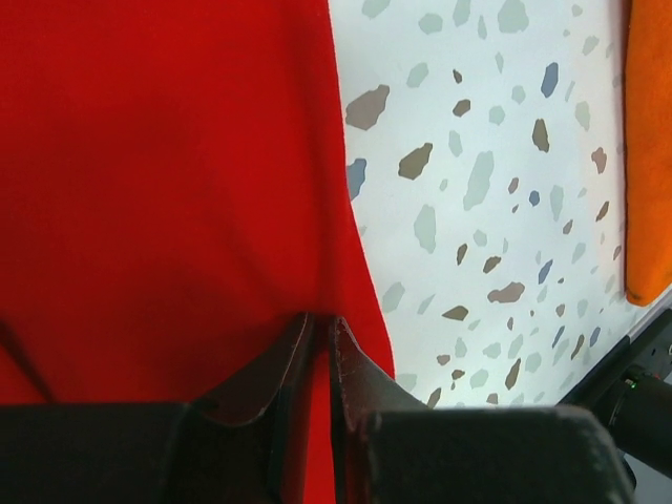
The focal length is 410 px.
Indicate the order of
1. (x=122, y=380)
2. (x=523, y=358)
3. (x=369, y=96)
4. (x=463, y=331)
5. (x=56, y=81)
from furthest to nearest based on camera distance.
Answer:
(x=523, y=358), (x=463, y=331), (x=369, y=96), (x=122, y=380), (x=56, y=81)

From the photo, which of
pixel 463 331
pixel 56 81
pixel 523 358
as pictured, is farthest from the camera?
pixel 523 358

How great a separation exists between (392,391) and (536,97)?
16.9 cm

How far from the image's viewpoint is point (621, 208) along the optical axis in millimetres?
266

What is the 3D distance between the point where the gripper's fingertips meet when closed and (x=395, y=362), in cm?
5.6

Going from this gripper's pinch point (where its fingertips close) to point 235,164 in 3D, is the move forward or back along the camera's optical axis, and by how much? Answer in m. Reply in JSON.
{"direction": "back", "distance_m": 0.028}

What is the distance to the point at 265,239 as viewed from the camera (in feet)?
0.429

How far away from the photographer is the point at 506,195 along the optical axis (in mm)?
198

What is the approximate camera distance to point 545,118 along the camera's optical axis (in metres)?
0.198

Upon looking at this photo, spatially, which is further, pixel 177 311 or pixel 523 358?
pixel 523 358

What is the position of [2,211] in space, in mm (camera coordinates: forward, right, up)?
(93, -78, 10)

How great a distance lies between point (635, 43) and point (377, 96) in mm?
161

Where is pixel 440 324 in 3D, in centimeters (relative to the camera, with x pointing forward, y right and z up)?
(19.7, 4.7, -3.3)

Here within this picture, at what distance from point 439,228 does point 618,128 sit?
0.147 meters

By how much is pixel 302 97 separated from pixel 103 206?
0.213 ft

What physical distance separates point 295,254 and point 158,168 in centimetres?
5.0

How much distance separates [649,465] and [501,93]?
0.965ft

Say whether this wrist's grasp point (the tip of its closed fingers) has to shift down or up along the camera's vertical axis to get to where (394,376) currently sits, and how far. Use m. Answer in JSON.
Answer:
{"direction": "down", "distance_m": 0.030}

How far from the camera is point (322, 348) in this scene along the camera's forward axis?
0.152 metres

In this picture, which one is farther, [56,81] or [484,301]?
[484,301]

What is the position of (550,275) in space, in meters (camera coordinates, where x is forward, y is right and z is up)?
(0.241, 0.123, -0.012)

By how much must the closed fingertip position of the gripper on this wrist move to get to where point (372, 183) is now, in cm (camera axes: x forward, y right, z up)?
(0.4, 1.9, 5.1)

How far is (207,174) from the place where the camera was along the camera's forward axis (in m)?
0.116

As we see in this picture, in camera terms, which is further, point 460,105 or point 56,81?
point 460,105

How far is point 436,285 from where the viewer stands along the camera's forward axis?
0.615 ft

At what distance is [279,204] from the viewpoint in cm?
13.1

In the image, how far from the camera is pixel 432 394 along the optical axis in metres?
0.208
